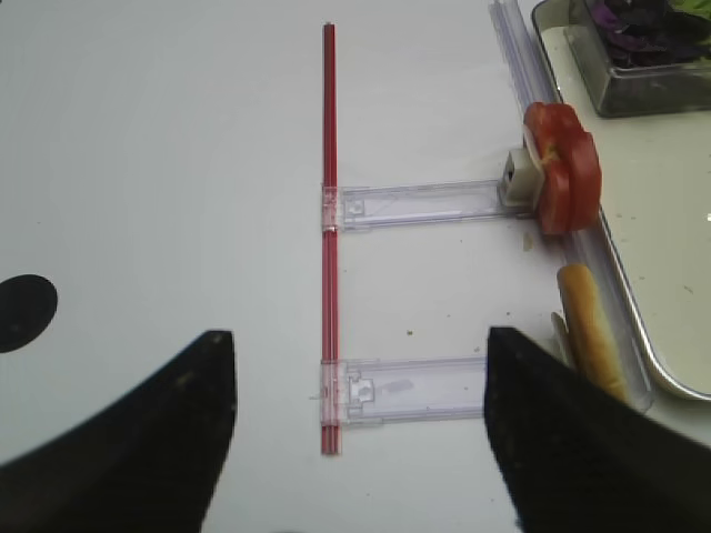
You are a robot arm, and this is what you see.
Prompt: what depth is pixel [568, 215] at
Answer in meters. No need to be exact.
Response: Approximately 0.34 m.

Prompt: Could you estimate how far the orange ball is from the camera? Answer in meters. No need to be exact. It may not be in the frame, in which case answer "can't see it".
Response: can't see it

